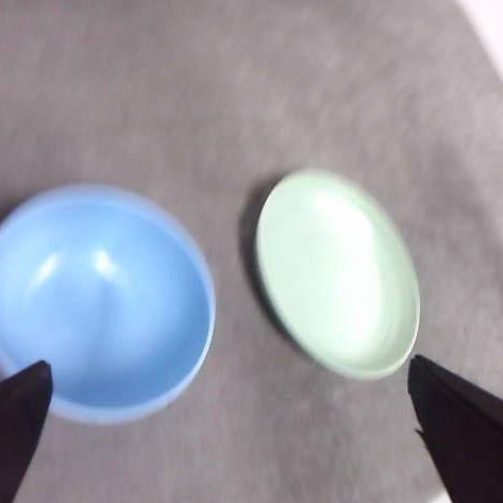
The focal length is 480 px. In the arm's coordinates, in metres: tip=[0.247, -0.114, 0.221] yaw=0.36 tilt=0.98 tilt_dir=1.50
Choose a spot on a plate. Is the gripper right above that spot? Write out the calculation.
Plate: at (336, 273)
Spot straight below the gripper: (44, 453)
Error right in the image ≈ 0.241 m
Error up in the image ≈ 0.173 m
Image right, in the arm's axes = (cos(yaw), sin(yaw)) = (cos(0.36), sin(0.36)) = (0.936, 0.352)
Image up, in the arm's axes = (-sin(yaw), cos(yaw)) = (-0.352, 0.936)
Move = error right · image right + error up · image up = 0.241 · (0.936, 0.352) + 0.173 · (-0.352, 0.936) = (0.165, 0.247) m
New position = tip + move = (0.247, -0.114) + (0.165, 0.247) = (0.412, 0.133) m
Distance to move = √(0.165² + 0.247²) = 0.297 m
Lined up (within 0.02 m)? 0.297 ≥ 0.02, so no
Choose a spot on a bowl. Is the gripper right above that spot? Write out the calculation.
Bowl: at (95, 303)
Spot straight below the gripper: (44, 453)
Error right in the image ≈ 0.017 m
Error up in the image ≈ 0.095 m
Image right, in the arm's axes = (cos(yaw), sin(yaw)) = (cos(0.36), sin(0.36)) = (0.936, 0.352)
Image up, in the arm's axes = (-sin(yaw), cos(yaw)) = (-0.352, 0.936)
Move = error right · image right + error up · image up = 0.017 · (0.936, 0.352) + 0.095 · (-0.352, 0.936) = (-0.018, 0.095) m
New position = tip + move = (0.247, -0.114) + (-0.018, 0.095) = (0.229, -0.019) m
Distance to move = √((-0.018)² + 0.095²) = 0.097 m
Lined up (within 0.02 m)? 0.097 ≥ 0.02, so no
